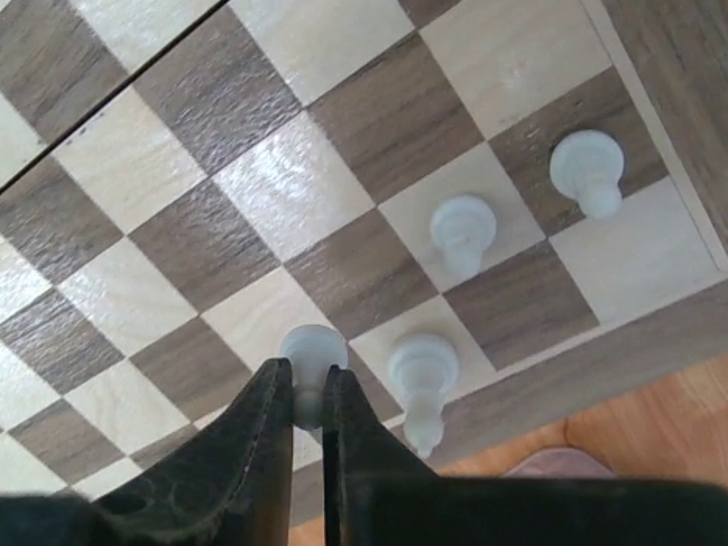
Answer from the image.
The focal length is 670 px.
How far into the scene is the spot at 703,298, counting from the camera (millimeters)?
I'd say 172 millimeters.
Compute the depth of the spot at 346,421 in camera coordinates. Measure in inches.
I'd say 4.1 inches.
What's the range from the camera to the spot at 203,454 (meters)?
I'd estimate 0.089 meters.
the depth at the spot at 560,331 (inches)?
Somewhere near 7.1 inches.
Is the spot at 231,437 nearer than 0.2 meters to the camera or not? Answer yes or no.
yes
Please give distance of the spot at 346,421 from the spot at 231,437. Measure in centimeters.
About 1.8 centimeters.
